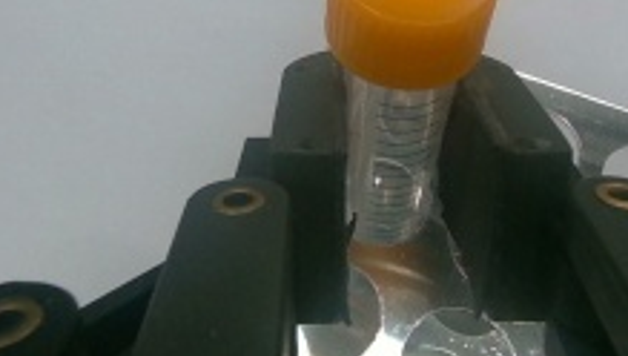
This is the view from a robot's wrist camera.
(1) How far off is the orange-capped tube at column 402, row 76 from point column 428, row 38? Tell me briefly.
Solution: Estimated: 0.006 m.
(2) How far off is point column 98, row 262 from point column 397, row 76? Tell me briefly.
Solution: Estimated: 0.148 m.
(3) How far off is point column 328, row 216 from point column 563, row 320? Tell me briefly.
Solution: Estimated: 0.033 m.
